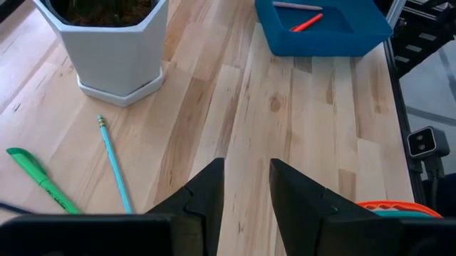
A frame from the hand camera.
> To push the pale blue pen at pixel column 111, row 153 off the nearer of the photo's left and right edges, which side of it do I poke, right or left? Format: JSON
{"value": "right"}
> If a divider were set up midway between the bright green pen at pixel column 24, row 158 and the pale blue pen at pixel column 111, row 153, which compartment would the bright green pen at pixel column 24, row 158 end up in, from the camera's view: right or left? Format: JSON
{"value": "left"}
> Seen from the wrist camera, if the arm fetches the bright green pen at pixel column 24, row 158 and brings it back to the gripper's starting point, is the trip out a move to the left? Format: JSON
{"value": "yes"}
